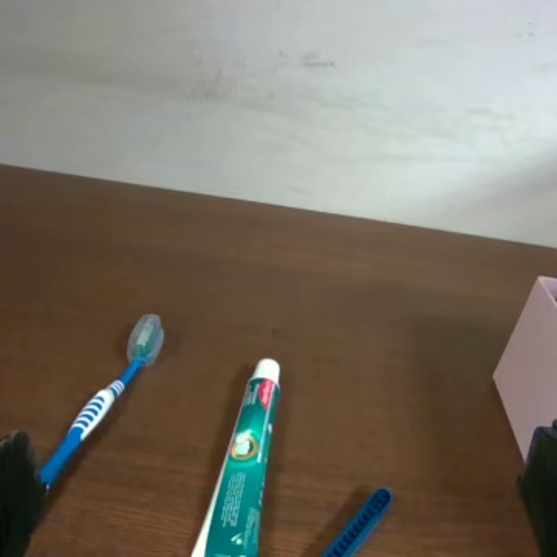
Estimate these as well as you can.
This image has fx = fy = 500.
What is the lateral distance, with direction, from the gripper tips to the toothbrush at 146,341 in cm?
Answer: left by 9.7
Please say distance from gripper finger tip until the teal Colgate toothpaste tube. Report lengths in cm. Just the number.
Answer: 17.5
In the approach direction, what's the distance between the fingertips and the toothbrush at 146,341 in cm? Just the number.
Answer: 22.3
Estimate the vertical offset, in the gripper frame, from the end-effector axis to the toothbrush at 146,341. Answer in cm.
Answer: down by 11.9
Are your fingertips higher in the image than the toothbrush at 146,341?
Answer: no
